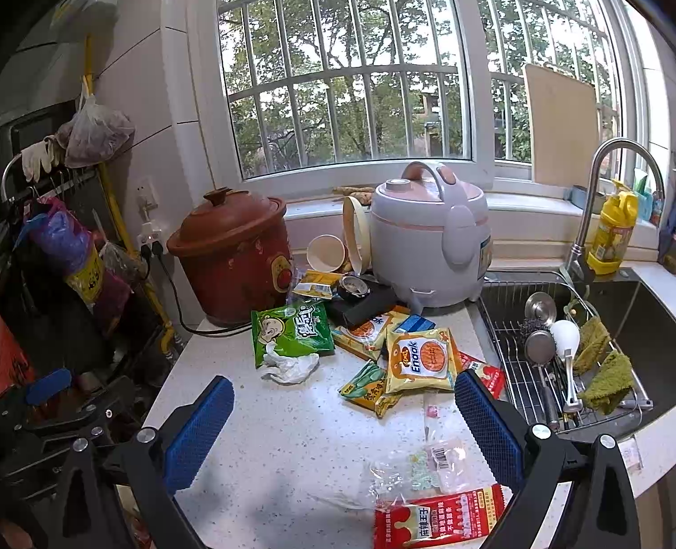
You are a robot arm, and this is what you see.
Operator: Kindly provide the distance between the yellow Enaak packet near (x=420, y=361) and point (x=348, y=230). Answer in a sentence.
Robot: The actual distance between the yellow Enaak packet near (x=420, y=361) and point (x=348, y=230) is close to 32.6 centimetres.
Operator: the depth at the crumpled white tissue? Answer in a sentence.
Robot: The image puts the crumpled white tissue at a depth of 36.6 centimetres.
Operator: I'd like the distance from the camera to point (x=221, y=392). Answer in a sentence.
Robot: Point (x=221, y=392) has a depth from the camera of 9.1 centimetres.
Operator: Does the photo show a brown clay pot? Yes or no?
Robot: yes
Operator: Is point (x=568, y=352) less than 25 centimetres out from the lens? Yes or no?
Robot: no
Operator: Which lies at the greater depth: the green snack bag near (x=293, y=332) or point (x=470, y=211)? Answer in a sentence.
Robot: Seen from the camera, of the green snack bag near (x=293, y=332) and point (x=470, y=211) the further one is the green snack bag near (x=293, y=332).
